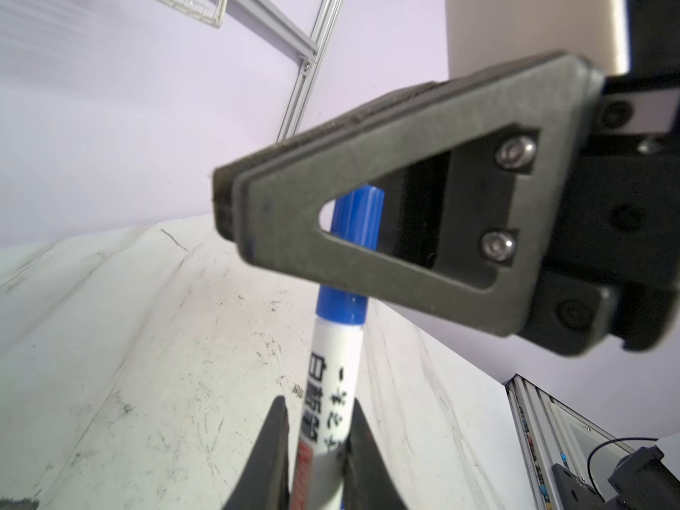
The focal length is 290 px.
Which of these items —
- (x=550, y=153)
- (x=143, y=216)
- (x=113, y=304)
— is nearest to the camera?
(x=550, y=153)

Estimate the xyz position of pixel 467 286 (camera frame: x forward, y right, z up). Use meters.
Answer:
(0.076, 0.032, -0.007)

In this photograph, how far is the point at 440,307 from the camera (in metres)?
0.075

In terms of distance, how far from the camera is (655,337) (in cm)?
7.8

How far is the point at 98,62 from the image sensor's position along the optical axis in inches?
12.52

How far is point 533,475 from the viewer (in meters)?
0.460

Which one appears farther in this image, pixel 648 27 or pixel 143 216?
pixel 143 216

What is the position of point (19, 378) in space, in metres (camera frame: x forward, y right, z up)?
(0.229, -0.280, -0.101)

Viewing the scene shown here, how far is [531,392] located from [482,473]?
32.3 cm

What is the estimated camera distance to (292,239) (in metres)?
0.055

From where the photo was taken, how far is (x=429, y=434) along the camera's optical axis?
41.4 cm

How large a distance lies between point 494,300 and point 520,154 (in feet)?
0.112

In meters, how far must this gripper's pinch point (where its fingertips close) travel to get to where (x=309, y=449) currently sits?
0.026

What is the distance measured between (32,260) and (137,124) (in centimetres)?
21.4

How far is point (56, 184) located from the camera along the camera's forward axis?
33.7 centimetres

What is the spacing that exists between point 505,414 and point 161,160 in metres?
0.724

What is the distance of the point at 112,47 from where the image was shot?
1.060ft

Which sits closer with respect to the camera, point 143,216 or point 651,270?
point 651,270

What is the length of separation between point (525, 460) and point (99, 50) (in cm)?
79.6

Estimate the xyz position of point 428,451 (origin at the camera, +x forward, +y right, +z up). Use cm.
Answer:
(38.9, 11.3, -23.9)

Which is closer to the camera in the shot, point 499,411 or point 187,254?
point 187,254

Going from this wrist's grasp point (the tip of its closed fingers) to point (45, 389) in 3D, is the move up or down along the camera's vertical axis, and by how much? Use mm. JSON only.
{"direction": "down", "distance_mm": 61}

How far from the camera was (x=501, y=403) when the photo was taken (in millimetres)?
563

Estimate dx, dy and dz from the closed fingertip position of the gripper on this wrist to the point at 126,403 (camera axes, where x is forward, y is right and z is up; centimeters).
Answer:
(16.1, -19.2, -8.1)

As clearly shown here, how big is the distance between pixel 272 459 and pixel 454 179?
0.078 meters

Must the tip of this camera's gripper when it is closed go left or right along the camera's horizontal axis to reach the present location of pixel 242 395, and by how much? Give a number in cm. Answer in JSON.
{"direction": "left", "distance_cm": 10.3}

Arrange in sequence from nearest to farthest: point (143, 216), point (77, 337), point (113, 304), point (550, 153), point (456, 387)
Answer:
1. point (550, 153)
2. point (77, 337)
3. point (113, 304)
4. point (143, 216)
5. point (456, 387)
